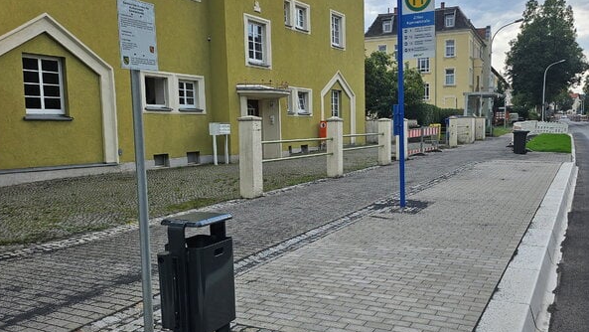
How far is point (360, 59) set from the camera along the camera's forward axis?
99.0ft

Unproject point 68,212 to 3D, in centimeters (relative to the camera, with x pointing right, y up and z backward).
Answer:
(-395, -81, -980)

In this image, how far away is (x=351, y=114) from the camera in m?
29.5

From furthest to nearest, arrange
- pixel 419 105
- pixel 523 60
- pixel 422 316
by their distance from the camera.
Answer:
pixel 523 60, pixel 419 105, pixel 422 316

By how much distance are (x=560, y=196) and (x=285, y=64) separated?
1528 cm

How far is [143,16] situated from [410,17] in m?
6.17

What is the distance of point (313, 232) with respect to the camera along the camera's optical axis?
765cm

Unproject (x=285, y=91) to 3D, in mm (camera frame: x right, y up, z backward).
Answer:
(-337, 2920, -21709)

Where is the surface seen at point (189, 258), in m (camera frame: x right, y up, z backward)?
(-0.63, -0.56, -3.29)

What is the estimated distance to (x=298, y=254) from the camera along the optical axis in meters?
6.31

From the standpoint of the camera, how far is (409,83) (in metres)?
38.7

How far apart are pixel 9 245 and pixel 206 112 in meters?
13.1

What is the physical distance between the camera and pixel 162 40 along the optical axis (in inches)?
711

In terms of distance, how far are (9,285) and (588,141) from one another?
112ft

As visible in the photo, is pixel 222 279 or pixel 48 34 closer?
pixel 222 279

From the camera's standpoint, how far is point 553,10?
220 feet

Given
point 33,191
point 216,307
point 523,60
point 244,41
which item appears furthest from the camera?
point 523,60

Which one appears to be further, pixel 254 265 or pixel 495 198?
pixel 495 198

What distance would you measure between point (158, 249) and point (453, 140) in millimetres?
23019

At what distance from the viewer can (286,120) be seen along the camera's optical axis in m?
23.4

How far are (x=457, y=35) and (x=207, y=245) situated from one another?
61.8 m

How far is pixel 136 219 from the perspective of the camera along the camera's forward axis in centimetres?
912

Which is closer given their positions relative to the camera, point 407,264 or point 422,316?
point 422,316
